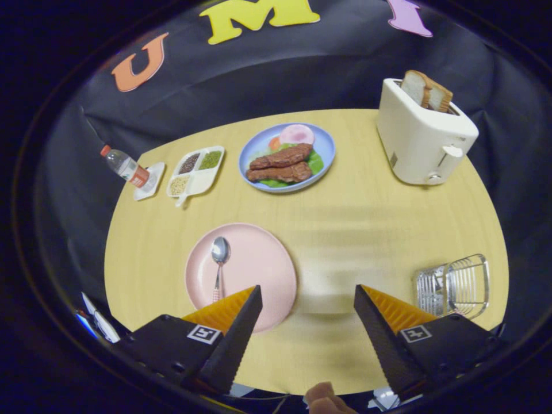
Question: depth from camera for the pink plate at (254, 259)
Use mm.
Answer: From the lens, the pink plate at (254, 259) is about 292mm away.

Question: I'd like the distance from the camera to the blue plate at (325, 150). Use mm.
Answer: The blue plate at (325, 150) has a depth from the camera of 367mm.

Question: how far between the blue plate at (325, 150) and the wooden table at (355, 230)
Use mm.
Answer: Taking depth into account, the blue plate at (325, 150) and the wooden table at (355, 230) are 203mm apart.

Question: Measure how far the point at (216, 156) and the point at (387, 96) are from each other. Use mm.
Answer: Going straight from the point at (216, 156) to the point at (387, 96) covers 421mm.

